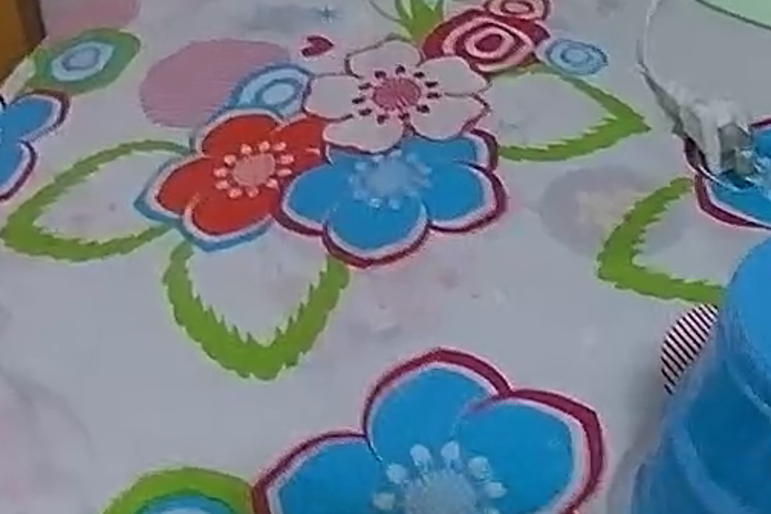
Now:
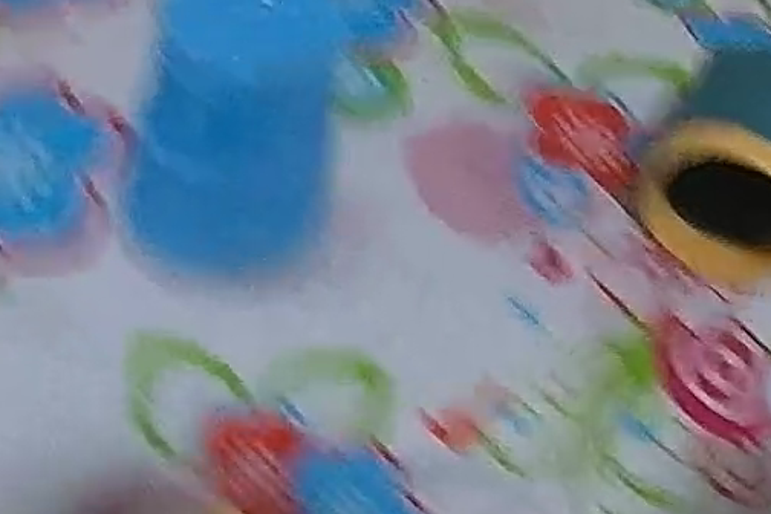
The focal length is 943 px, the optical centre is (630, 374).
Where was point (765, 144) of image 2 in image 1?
out of view
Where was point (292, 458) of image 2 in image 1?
out of view
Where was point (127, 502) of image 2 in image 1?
out of view
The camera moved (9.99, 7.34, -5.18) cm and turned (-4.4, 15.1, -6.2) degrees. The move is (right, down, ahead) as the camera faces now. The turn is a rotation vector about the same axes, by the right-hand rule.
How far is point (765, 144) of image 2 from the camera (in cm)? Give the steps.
In image 1: out of view, so can't triangulate
Depth ≈ 32.9 cm
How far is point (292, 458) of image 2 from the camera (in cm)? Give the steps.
In image 1: out of view, so can't triangulate
Depth ≈ 24.6 cm
